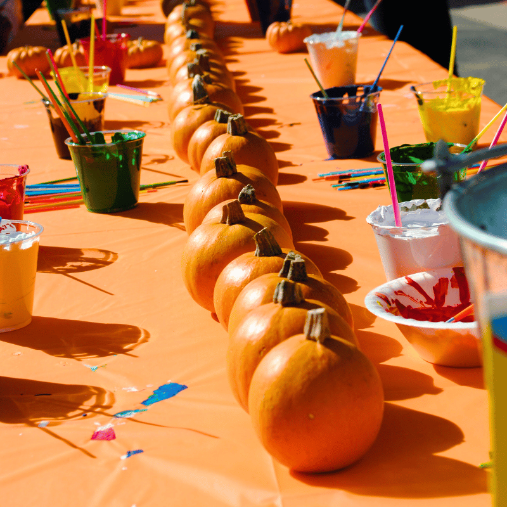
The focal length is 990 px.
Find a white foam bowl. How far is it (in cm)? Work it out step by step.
Position in the image: (429, 332)
Endpoints: (391, 280), (481, 362)
Apparent size = sqrt((481 - 391)^2 + (362 - 280)^2) = 122 px
Real size: about 10.1 cm
Distance from the camera = focal length * real size / apparent size = 990 * 10.1 / 122 = 82.0 cm
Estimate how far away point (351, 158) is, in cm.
142.5
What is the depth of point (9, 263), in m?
0.92
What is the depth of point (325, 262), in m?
1.05
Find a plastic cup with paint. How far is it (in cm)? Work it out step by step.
Position in the image: (414, 238)
Endpoints: (366, 220), (460, 250)
Apparent size = sqrt((460 - 366)^2 + (250 - 220)^2) = 99 px
Real size: about 9.0 cm
Distance from the camera = focal length * real size / apparent size = 990 * 9.0 / 99 = 90.0 cm
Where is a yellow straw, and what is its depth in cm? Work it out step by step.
Position in the image: (91, 54)
Endpoints: (90, 92), (92, 14)
Apparent size = sqrt((92 - 90)^2 + (92 - 14)^2) = 78 px
Real size: about 12.1 cm
Distance from the camera = focal length * real size / apparent size = 990 * 12.1 / 78 = 153.6 cm
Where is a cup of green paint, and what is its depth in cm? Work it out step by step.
Position in the image: (413, 172)
Endpoints: (385, 173), (465, 168)
Apparent size = sqrt((465 - 385)^2 + (173 - 168)^2) = 80 px
Real size: about 8.7 cm
Distance from the camera = focal length * real size / apparent size = 990 * 8.7 / 80 = 107.7 cm
